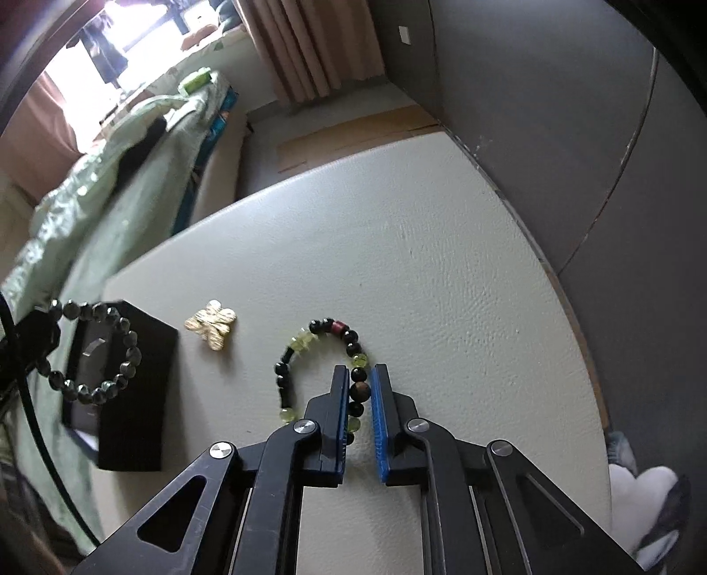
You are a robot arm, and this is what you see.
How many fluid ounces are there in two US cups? Two US cups hold 16 US fluid ounces.
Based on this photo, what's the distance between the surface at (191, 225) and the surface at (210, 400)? 53.0 centimeters
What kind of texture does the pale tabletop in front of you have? Slightly bumpy and leathery
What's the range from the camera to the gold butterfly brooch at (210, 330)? 16.4 centimeters
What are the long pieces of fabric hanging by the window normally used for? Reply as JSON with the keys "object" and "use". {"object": "curtains", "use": "covering a window to block light and give privacy"}
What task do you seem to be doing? Gripping a beaded bracelet
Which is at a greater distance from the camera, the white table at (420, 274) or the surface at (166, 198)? The surface at (166, 198)
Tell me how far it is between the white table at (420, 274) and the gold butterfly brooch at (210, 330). 13.9 centimeters
